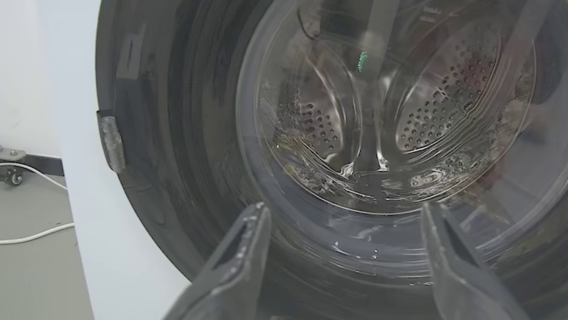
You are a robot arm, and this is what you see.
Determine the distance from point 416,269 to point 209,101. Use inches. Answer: 10.5 inches
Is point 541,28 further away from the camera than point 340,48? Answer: no
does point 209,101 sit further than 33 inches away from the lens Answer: no
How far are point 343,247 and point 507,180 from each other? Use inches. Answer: 7.3 inches
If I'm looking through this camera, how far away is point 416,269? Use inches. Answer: 15.6 inches
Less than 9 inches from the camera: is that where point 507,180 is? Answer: no
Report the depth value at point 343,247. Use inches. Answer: 16.3 inches
